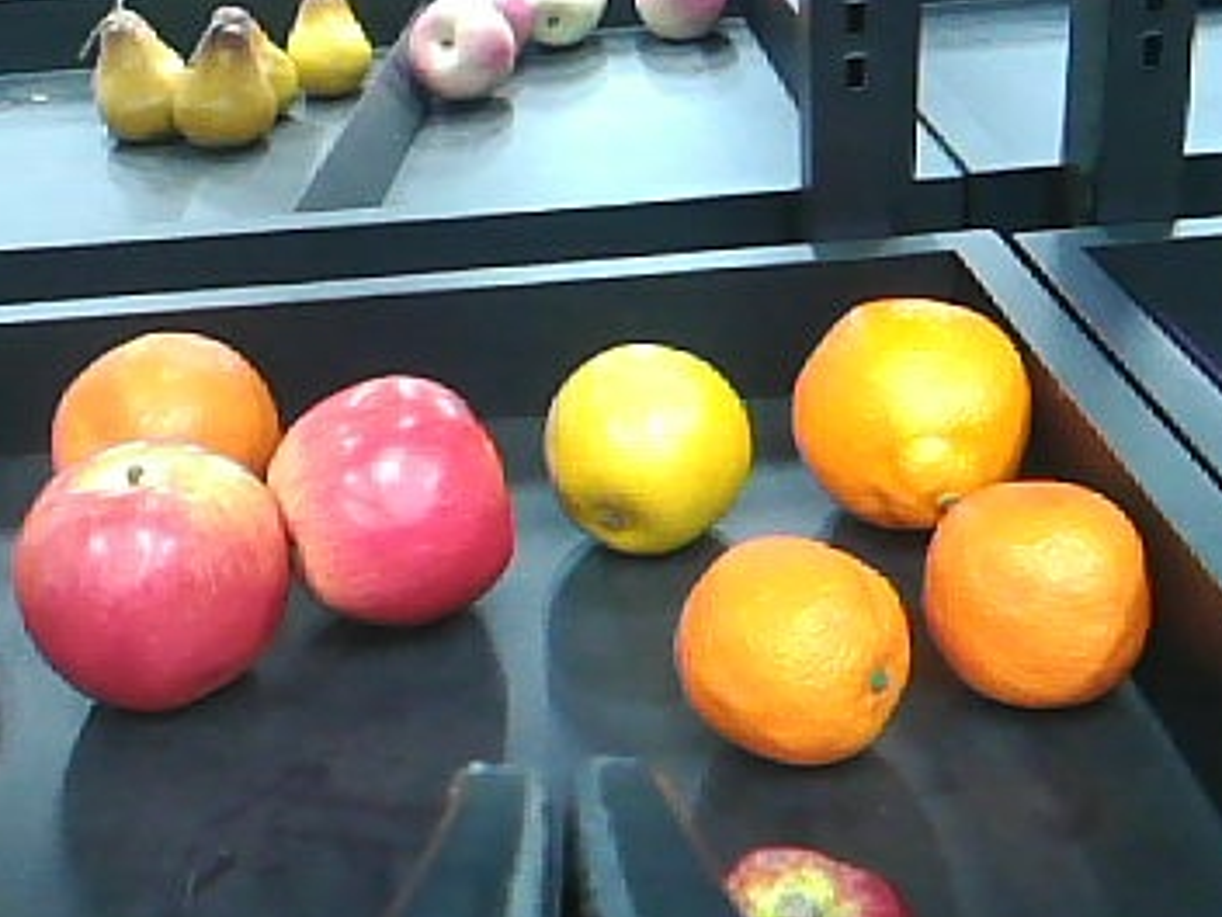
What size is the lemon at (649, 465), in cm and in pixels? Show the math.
Real size ≈ 8.3 cm
Opposite edges: (649, 345), (649, 554)
Size in the image = 554 - 345 = 209 px
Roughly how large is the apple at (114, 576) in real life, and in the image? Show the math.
Real size ≈ 9.5 cm
Opposite edges: (15, 576), (289, 576)
Size in the image = 289 - 15 = 274 px
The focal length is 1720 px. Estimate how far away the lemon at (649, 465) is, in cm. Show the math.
Distance = focal length · real size / size in the image = 1720 · 8.3 / 209 = 68.3 cm
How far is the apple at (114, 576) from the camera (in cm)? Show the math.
Distance = focal length · real size / size in the image = 1720 · 9.5 / 274 = 59.6 cm
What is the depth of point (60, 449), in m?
0.71
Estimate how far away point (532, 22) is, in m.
1.39
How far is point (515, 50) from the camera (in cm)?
129.8
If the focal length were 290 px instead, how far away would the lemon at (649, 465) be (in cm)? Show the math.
Distance = focal length · real size / size in the image = 290 · 8.3 / 209 = 11.5 cm
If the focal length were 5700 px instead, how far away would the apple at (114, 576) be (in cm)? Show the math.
Distance = focal length · real size / size in the image = 5700 · 9.5 / 274 = 197.6 cm
